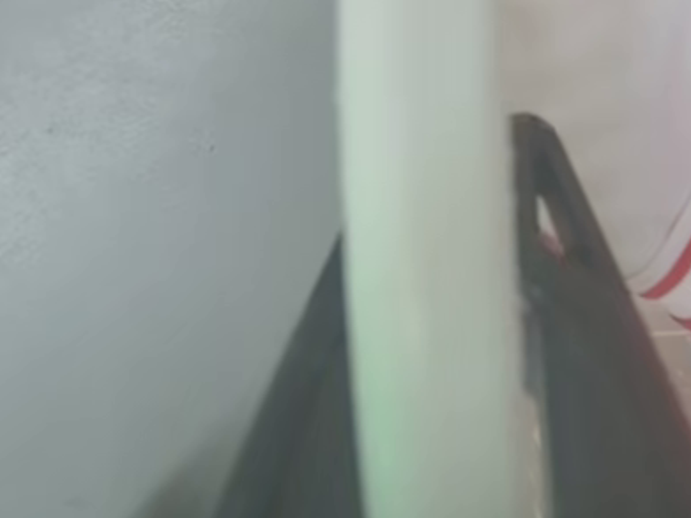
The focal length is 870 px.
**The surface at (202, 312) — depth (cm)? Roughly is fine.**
~36 cm

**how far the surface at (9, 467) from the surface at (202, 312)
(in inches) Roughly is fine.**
~4 in

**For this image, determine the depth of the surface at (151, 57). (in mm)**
~332 mm

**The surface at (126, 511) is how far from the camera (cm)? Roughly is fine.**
~39 cm

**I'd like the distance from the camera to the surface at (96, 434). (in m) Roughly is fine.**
~0.38 m

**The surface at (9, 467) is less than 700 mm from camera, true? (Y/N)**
Y

